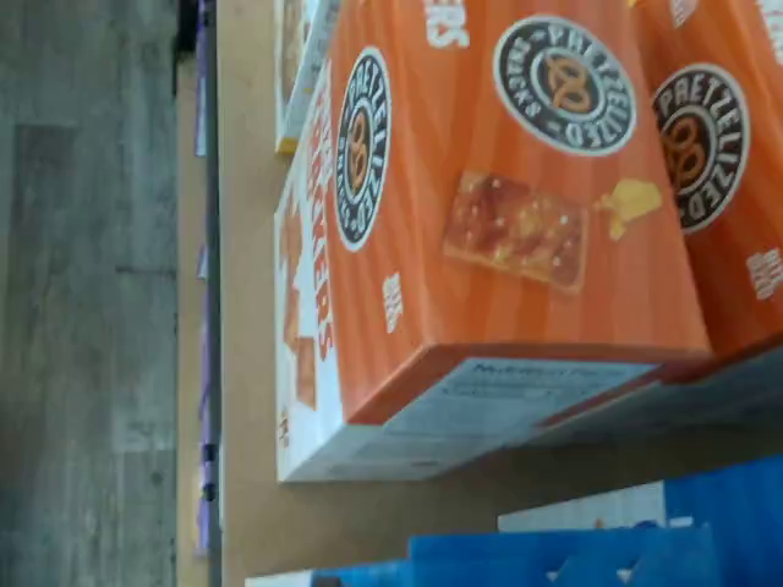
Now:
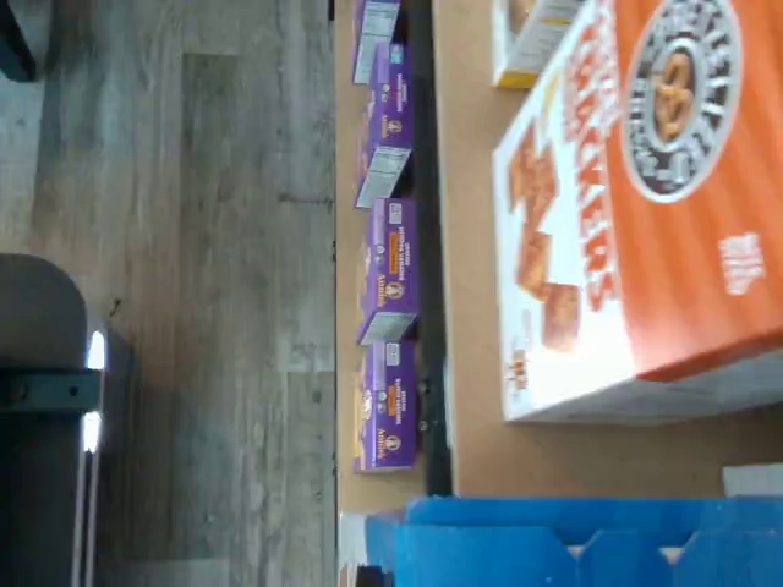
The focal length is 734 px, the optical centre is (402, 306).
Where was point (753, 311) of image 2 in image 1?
[398, 346]
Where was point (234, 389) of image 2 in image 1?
[62, 474]
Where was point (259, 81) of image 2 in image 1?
[99, 153]
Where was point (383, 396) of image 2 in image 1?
hidden
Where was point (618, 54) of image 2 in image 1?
[332, 116]
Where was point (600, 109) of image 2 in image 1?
[323, 167]
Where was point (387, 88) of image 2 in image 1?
hidden
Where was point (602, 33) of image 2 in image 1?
[325, 98]
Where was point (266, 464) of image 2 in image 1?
[97, 554]
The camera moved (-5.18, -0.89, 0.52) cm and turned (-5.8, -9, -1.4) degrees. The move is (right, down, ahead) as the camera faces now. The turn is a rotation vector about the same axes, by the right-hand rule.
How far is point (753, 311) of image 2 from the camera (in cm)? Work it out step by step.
In image 1: (398, 346)
Lens distortion: small
Corrected for the turn = (398, 346) rotated by (5.8, 9, 1.4) degrees = (514, 273)
Disparity in x = 514 - 753 = -239 px
Pixels from centre = 514 - 402 = 112 px
Depth = (focal length · move right - pixels from centre · move ahead) / disparity = (734 · (-5.18) - 112 · 0.52) / (-239) = (-3802.12 - 58.24) / (-239) = -3860.36 / (-239) = 16.2 cm
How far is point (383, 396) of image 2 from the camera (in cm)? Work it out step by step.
In image 1: hidden, so can't triangulate
Depth by eye ≈ 80.2 cm
